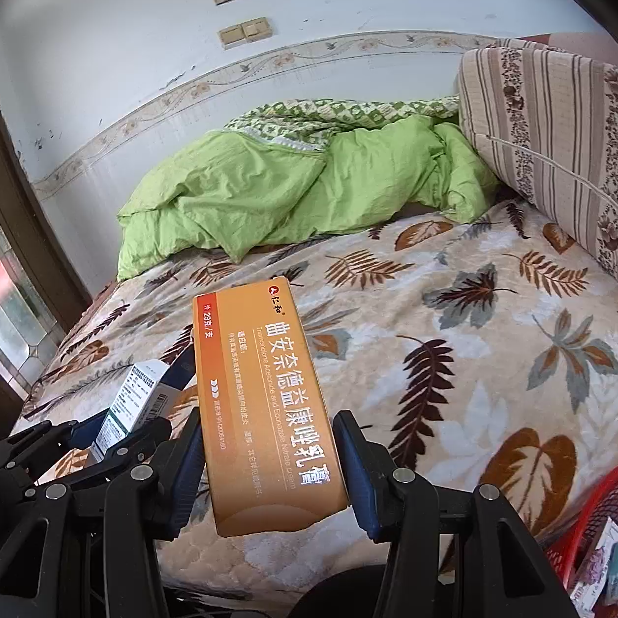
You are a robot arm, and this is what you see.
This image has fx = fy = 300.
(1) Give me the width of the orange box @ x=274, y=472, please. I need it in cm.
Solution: 4.5cm
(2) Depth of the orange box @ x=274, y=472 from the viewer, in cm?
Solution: Estimated at 9.3cm.
